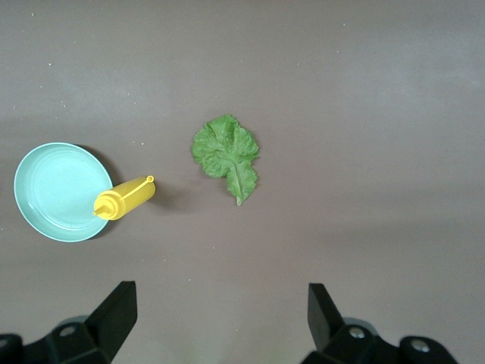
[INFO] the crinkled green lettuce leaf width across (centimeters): 14.4
